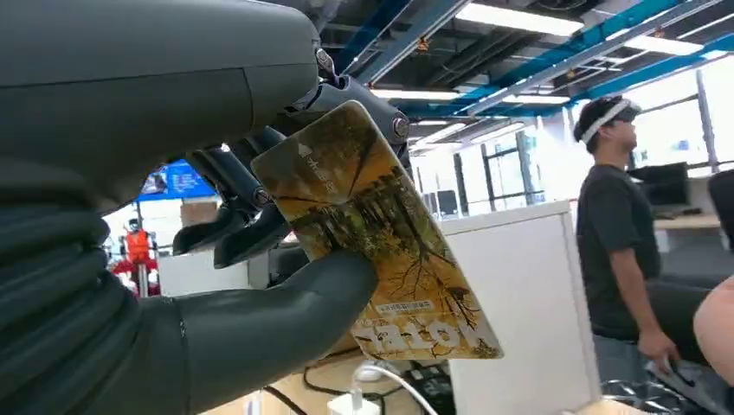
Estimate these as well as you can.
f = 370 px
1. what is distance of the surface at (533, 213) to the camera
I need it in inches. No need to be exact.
15
